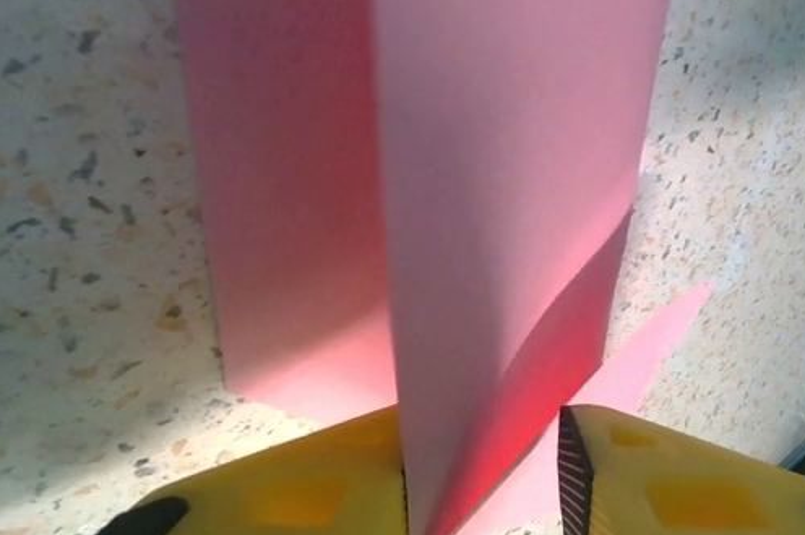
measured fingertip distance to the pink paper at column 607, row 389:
98 mm
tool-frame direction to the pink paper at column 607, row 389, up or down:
down
